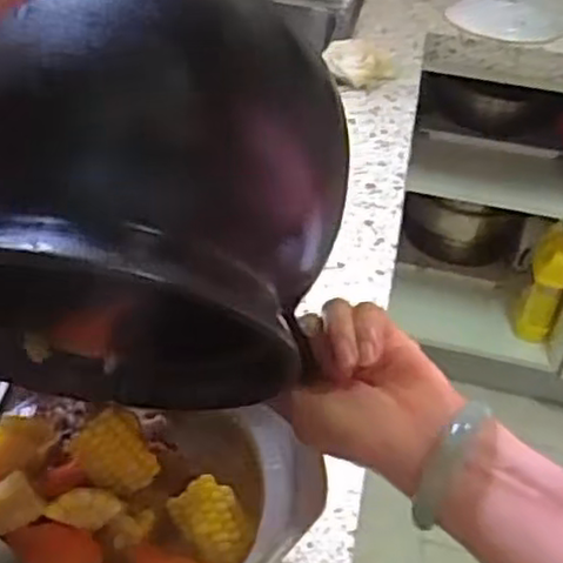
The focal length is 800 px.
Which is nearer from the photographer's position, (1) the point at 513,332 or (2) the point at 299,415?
(2) the point at 299,415

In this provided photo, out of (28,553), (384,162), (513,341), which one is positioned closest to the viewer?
(28,553)

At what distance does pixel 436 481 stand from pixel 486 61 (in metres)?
1.036

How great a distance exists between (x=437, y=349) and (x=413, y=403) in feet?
4.504

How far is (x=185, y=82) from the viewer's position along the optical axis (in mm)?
335

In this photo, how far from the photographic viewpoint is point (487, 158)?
159.2 centimetres

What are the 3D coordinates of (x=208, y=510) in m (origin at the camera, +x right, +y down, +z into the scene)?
(-0.040, 0.123, 0.435)

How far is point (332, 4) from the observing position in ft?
4.449

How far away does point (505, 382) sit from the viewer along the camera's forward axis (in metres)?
1.723

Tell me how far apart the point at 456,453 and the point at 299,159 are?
156 mm

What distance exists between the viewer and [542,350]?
5.525 feet

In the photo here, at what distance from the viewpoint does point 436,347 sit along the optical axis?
5.712 ft

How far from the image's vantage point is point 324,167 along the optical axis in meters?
0.391

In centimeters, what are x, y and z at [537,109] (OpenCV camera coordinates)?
(51.3, -34.6, 163.0)

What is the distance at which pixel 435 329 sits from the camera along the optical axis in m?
1.731

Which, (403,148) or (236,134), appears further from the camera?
(403,148)

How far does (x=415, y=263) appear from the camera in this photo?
1.851 meters

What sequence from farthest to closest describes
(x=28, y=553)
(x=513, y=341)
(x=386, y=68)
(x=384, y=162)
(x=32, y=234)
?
(x=513, y=341)
(x=386, y=68)
(x=384, y=162)
(x=28, y=553)
(x=32, y=234)

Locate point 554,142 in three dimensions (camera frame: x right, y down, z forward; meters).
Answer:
(0.548, -0.281, 1.641)

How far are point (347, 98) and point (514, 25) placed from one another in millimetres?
418

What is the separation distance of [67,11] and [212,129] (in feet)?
0.260

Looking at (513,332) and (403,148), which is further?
(513,332)

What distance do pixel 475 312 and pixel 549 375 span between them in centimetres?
19.2
